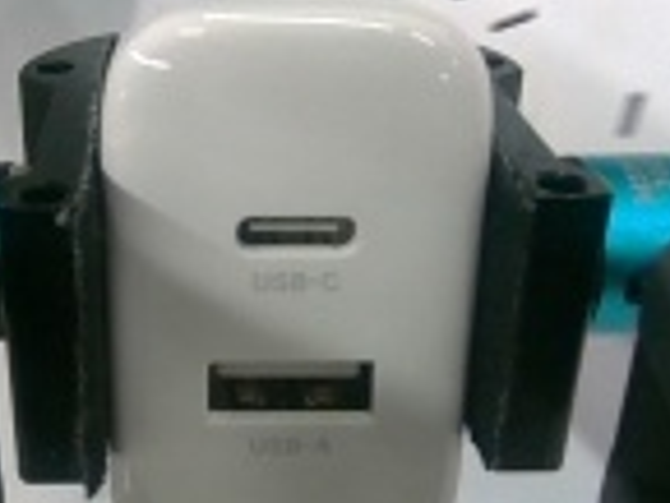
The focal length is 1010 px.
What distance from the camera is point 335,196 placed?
9.1 cm

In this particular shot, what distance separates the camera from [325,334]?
0.096m

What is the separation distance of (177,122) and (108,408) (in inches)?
1.19

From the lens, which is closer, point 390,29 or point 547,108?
point 390,29

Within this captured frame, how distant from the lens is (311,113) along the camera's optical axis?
0.088 metres

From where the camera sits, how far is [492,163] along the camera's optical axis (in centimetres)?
9.6

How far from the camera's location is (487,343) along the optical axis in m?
0.098

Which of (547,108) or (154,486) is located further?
(547,108)

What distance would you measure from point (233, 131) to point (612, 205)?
33mm

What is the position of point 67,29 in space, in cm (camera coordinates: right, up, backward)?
(-7.6, 6.3, -27.5)

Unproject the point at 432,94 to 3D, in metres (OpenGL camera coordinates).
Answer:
(0.008, 0.014, -0.089)

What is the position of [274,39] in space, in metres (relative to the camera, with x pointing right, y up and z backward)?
(-0.005, 0.018, -0.085)

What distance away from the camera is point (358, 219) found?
3.61 inches

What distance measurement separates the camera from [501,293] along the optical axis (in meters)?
0.095

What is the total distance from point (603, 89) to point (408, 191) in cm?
8.6

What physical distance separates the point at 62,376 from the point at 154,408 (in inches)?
0.48

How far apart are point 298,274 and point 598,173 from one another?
0.031m

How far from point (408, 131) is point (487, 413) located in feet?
0.094

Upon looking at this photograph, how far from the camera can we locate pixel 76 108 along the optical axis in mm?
98

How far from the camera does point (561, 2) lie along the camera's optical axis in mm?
175
